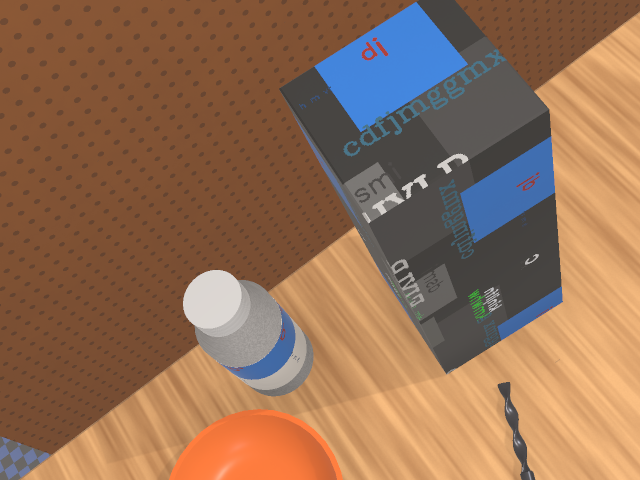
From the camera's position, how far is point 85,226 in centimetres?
85.5

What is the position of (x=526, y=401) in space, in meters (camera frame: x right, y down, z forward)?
(0.109, 0.085, 0.474)

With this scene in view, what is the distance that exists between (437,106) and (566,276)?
206 millimetres

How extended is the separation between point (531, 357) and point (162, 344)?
2.259ft

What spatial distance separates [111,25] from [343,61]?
40.7 centimetres

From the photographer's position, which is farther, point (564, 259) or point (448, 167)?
point (564, 259)

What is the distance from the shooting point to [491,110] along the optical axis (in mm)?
318

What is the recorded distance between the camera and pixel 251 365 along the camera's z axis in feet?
1.503

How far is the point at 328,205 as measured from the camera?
1080 millimetres

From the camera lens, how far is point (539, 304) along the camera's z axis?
1.553 ft

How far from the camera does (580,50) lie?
3.795 feet

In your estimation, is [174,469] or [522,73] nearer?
[174,469]

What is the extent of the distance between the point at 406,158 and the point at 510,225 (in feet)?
0.254

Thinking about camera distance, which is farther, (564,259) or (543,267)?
(564,259)

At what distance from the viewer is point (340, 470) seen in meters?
0.464

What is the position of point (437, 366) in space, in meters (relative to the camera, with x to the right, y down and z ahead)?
(0.065, 0.070, 0.494)

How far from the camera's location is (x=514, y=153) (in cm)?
32.6

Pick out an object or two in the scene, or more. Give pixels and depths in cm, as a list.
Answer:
- bottle (248, 332): 44.0 cm
